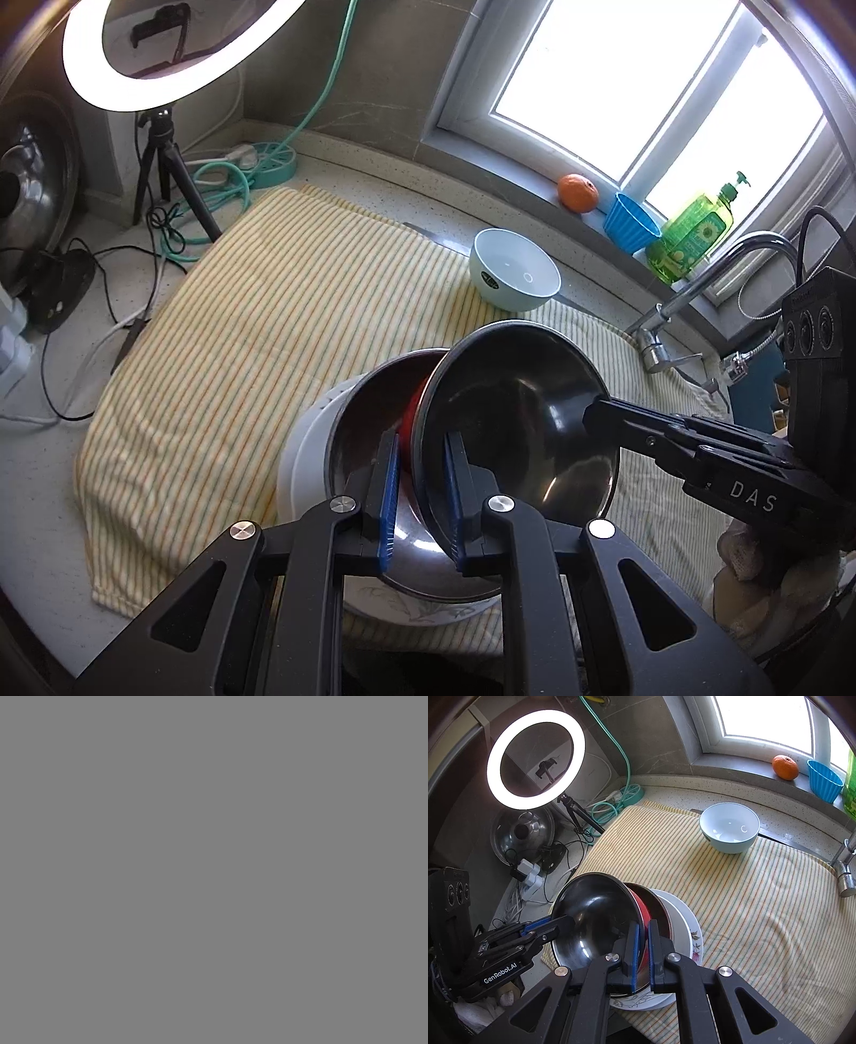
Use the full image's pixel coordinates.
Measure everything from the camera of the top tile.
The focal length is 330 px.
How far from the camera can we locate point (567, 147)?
0.493 m

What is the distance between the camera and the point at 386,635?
7.22 inches

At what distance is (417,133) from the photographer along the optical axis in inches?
17.03

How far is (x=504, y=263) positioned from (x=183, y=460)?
1.267ft

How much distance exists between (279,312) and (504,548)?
280mm

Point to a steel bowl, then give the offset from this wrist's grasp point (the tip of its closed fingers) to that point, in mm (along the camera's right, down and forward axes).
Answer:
(364, 429), offset (-30, 4, 38)

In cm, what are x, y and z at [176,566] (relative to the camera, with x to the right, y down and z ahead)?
(-18.9, 16.2, 16.0)

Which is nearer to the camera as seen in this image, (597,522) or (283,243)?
(597,522)

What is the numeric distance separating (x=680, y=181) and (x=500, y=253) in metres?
0.511

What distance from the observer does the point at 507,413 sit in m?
0.165

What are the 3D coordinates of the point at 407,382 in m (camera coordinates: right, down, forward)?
(-0.008, 0.015, 0.185)

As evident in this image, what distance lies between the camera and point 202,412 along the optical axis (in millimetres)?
224

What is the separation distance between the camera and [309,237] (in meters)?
0.343

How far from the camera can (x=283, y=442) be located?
0.773 ft

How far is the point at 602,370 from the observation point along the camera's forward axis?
0.380 meters

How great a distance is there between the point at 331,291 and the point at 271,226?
0.123 metres

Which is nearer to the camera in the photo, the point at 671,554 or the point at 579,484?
the point at 579,484
